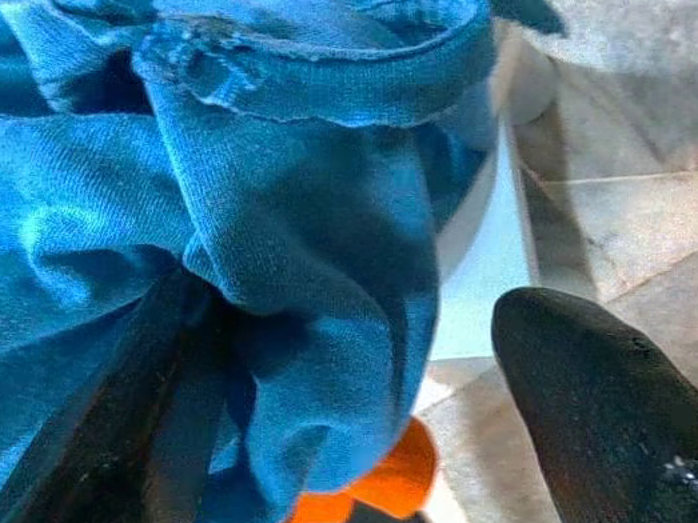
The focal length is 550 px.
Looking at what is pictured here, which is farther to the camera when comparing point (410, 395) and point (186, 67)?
point (410, 395)

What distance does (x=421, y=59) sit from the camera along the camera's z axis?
7.8 cm

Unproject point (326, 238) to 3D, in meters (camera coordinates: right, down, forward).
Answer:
(-0.004, -0.004, 0.093)

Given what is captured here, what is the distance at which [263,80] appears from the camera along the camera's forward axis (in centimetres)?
7.3

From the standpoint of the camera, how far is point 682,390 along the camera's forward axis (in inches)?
2.53

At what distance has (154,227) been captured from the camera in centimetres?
8.3

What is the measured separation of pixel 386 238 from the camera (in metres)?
0.101

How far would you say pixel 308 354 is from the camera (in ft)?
0.308

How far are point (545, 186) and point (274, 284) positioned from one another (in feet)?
1.997

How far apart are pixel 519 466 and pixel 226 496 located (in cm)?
64.2

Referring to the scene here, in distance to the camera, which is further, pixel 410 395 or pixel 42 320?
pixel 410 395

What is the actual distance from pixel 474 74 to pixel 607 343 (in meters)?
0.047

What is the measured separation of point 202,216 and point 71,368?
0.040 meters

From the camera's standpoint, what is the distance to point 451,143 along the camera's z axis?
0.380 ft

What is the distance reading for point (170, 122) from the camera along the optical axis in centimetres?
7.5

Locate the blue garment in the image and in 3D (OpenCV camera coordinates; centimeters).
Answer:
[170,248], at (-2.9, -0.2, 8.6)

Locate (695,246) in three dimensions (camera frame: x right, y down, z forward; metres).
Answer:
(0.368, -0.016, 0.578)

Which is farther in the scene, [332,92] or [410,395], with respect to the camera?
[410,395]
